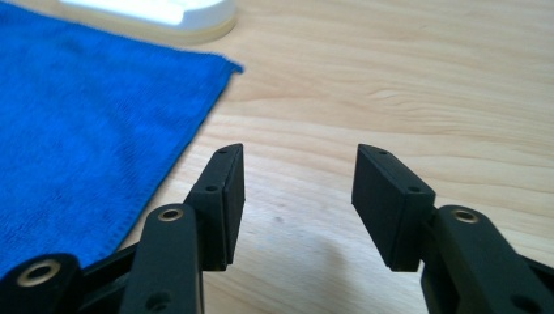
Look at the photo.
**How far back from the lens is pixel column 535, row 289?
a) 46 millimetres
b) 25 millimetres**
a)

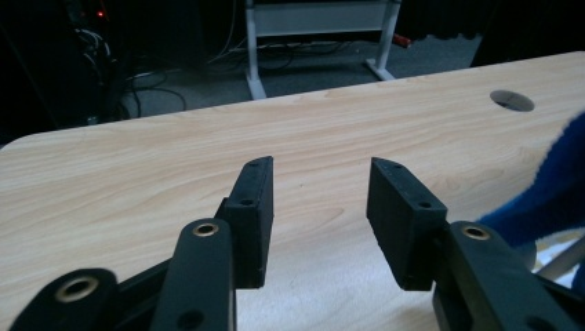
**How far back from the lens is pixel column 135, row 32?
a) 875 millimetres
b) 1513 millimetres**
b)

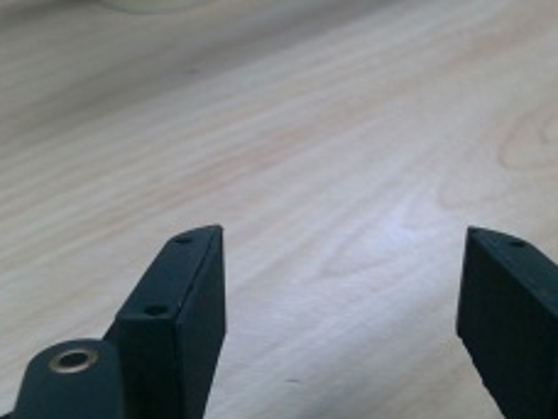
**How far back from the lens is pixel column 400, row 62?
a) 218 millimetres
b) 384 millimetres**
a)

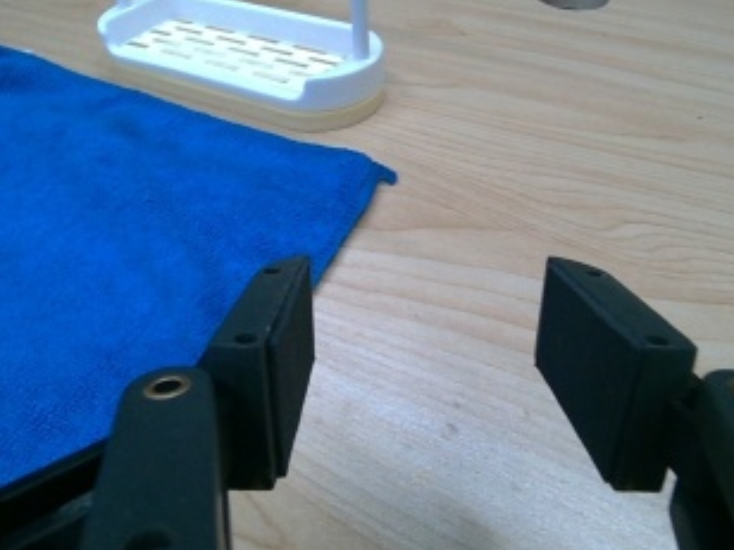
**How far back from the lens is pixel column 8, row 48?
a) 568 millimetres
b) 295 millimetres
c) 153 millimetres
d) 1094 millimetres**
b)

